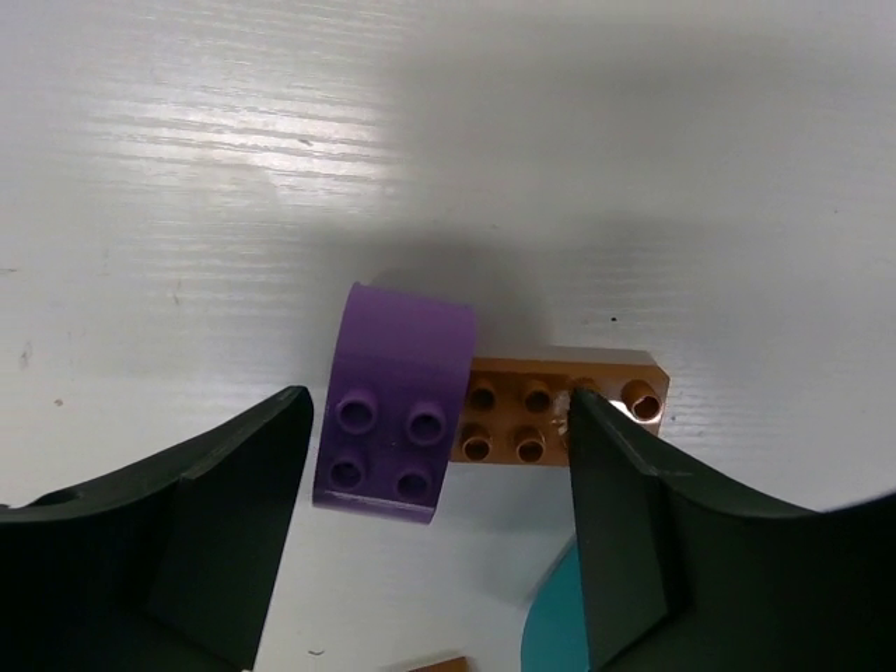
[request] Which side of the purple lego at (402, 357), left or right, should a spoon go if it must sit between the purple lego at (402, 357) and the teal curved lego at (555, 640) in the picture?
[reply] right
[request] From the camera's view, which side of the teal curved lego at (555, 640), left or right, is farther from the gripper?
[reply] right
